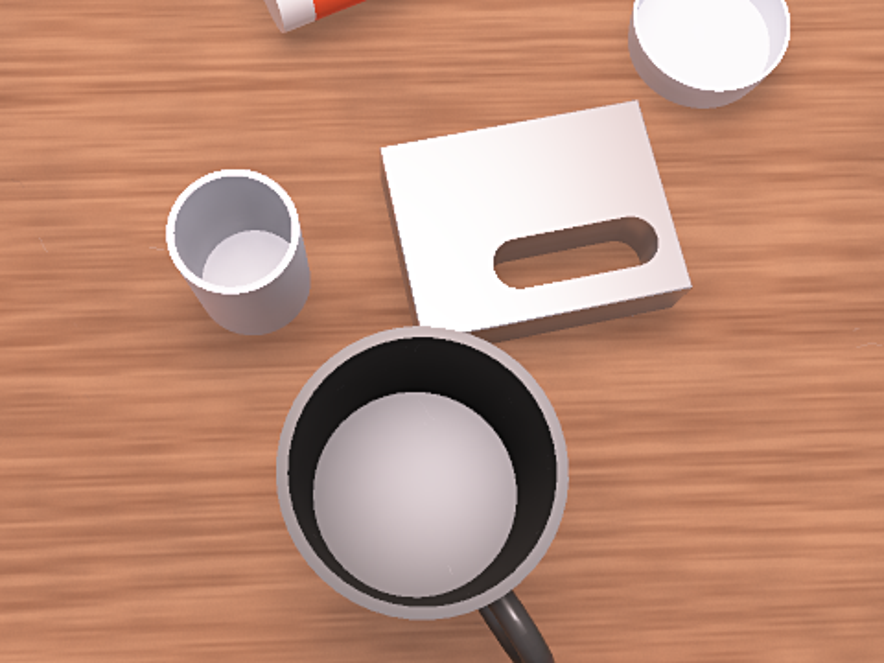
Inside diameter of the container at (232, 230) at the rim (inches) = 1.7
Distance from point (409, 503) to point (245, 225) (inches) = 5.3
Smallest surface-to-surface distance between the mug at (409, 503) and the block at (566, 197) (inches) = 0.4
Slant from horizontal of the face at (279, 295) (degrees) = 90
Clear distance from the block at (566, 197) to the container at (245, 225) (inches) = 1.5
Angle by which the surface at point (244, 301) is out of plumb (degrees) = 1
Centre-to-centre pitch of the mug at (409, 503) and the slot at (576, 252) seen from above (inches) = 4.5
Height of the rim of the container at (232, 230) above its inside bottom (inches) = 2.3
